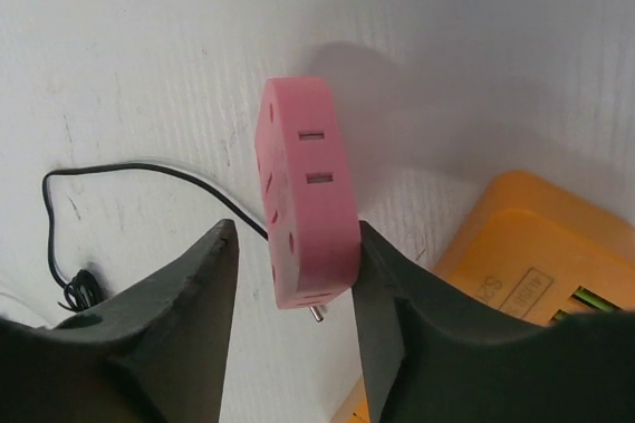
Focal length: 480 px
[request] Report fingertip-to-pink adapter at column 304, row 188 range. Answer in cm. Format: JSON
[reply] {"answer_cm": 2.7}
